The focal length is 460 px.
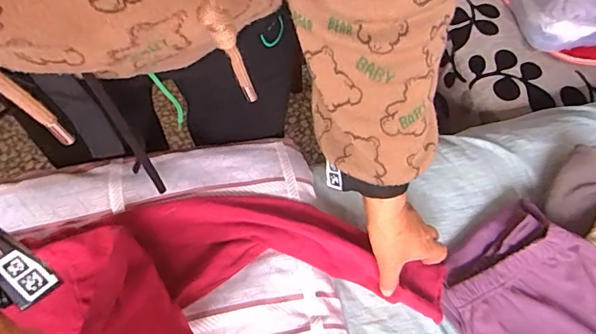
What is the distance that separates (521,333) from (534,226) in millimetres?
127

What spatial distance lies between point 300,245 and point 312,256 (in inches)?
0.76

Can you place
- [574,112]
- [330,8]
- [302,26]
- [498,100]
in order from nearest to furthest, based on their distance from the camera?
[330,8] → [302,26] → [574,112] → [498,100]

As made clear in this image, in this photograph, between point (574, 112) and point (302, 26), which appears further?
point (574, 112)

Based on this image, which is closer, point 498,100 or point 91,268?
point 91,268

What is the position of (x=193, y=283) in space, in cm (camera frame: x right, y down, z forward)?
(-11.7, 13.4, 54.2)

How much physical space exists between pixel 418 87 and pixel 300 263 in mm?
268

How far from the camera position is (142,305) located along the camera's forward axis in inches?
17.15

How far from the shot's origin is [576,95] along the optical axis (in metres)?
0.773

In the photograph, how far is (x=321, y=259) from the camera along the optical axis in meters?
0.555

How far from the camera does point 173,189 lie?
57.9 centimetres

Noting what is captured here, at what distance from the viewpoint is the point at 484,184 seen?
62.7 centimetres

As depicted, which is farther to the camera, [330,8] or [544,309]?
[544,309]

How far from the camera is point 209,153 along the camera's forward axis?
2.014ft

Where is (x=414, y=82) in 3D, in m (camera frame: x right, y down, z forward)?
(0.096, -0.069, 0.366)

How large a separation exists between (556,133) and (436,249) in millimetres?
302

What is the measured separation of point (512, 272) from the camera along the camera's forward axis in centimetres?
53.0

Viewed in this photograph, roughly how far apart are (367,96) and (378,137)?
4.1cm

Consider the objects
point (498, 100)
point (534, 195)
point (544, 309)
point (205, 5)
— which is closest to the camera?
point (205, 5)

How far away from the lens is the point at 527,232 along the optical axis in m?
0.536

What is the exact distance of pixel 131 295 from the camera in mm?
438

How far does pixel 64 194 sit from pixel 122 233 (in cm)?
14.0

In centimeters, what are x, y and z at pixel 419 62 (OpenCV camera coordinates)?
(9.8, -8.4, 35.9)
